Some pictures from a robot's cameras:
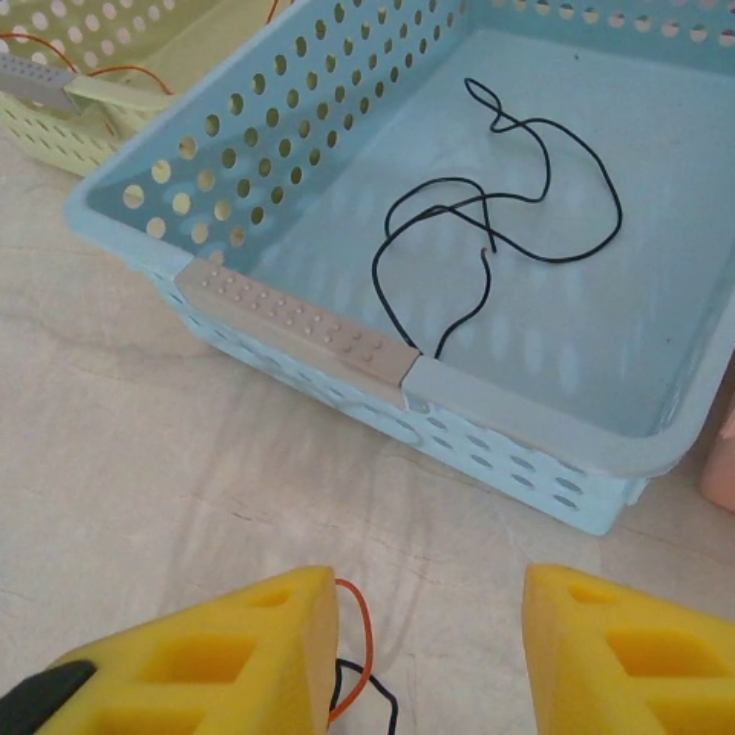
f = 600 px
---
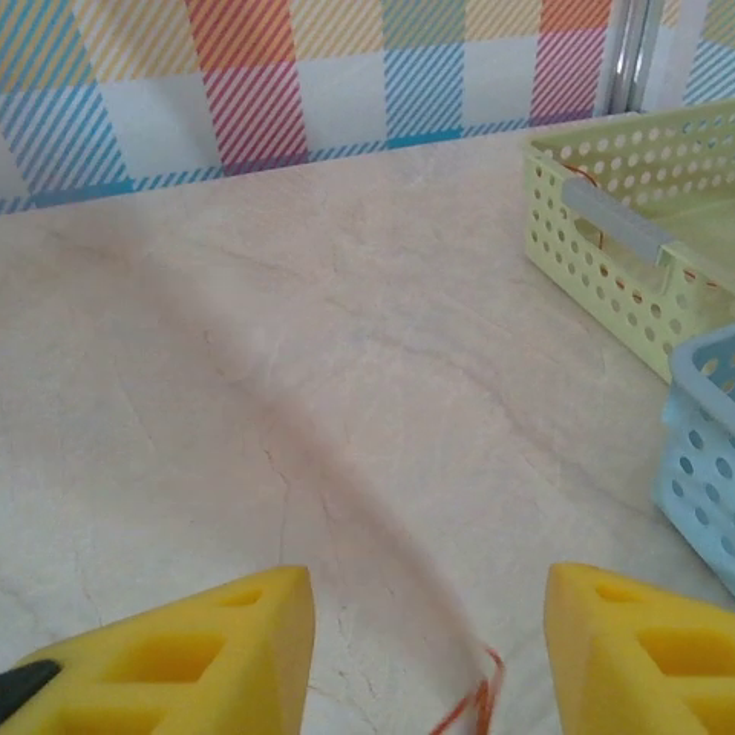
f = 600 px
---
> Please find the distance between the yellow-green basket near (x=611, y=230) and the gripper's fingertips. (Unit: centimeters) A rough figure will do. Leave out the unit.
26
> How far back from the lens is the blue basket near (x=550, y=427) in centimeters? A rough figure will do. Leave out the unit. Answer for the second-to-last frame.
13
